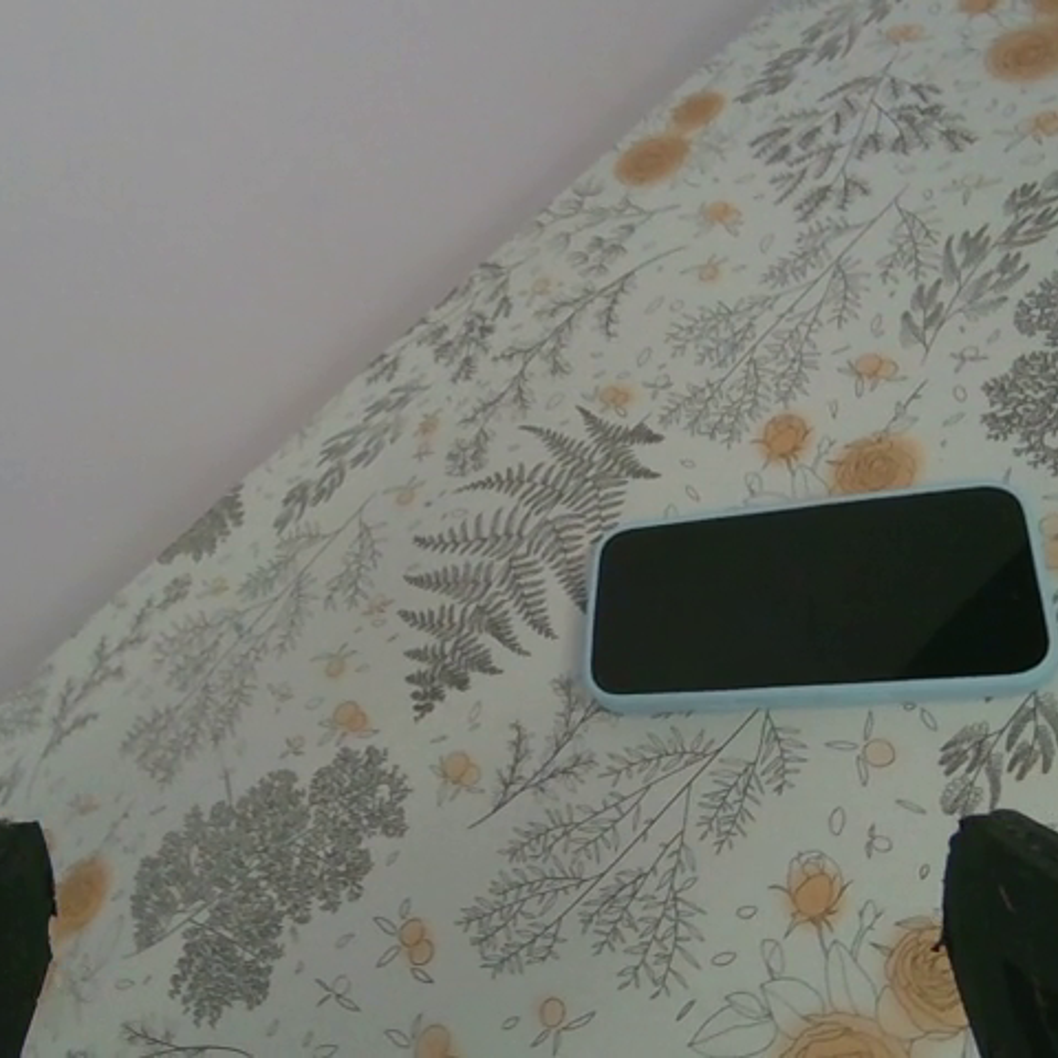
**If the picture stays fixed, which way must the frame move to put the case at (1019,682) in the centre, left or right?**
Right.

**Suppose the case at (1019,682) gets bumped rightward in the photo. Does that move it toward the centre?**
No.

